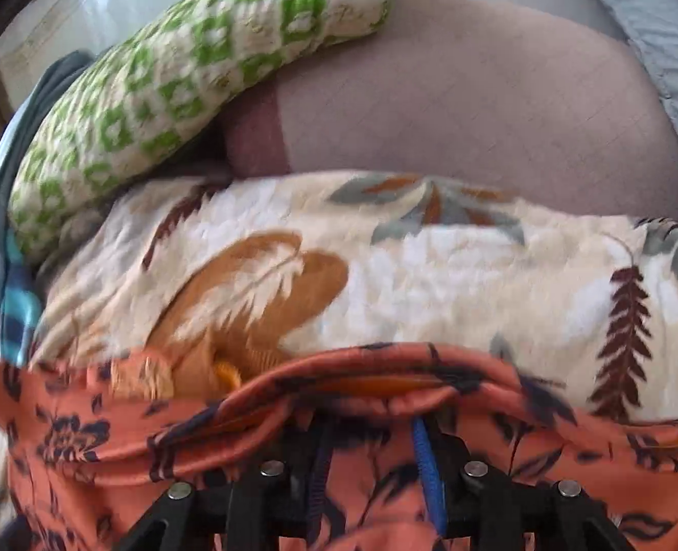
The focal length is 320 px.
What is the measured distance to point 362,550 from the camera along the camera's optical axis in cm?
9.0

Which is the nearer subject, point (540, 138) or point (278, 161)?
point (540, 138)

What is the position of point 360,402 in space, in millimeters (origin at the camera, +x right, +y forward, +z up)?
(8, 113, -48)

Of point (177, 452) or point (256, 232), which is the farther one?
point (256, 232)

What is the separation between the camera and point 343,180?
264 millimetres

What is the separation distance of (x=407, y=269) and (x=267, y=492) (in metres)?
0.178

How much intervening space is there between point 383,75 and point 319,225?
0.504 feet

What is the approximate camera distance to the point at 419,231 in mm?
231

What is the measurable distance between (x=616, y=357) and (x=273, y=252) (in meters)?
0.270

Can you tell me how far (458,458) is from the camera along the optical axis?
71 millimetres

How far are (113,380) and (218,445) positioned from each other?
0.135 m

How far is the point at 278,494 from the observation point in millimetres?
62

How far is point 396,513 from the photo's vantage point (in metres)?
0.097

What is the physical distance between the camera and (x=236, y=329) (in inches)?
8.03

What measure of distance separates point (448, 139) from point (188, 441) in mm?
301

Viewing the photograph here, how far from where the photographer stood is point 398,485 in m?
0.106

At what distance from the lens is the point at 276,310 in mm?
210

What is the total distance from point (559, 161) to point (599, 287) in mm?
152

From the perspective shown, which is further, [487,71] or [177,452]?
[487,71]

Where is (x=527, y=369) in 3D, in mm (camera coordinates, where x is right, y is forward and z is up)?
(109, 153, -52)

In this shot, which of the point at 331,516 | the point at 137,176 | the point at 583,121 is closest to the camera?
the point at 331,516

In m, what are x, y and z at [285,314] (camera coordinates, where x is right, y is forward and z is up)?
(-0.036, 0.207, -0.025)

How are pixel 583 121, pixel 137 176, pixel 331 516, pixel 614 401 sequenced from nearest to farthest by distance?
1. pixel 331 516
2. pixel 614 401
3. pixel 583 121
4. pixel 137 176
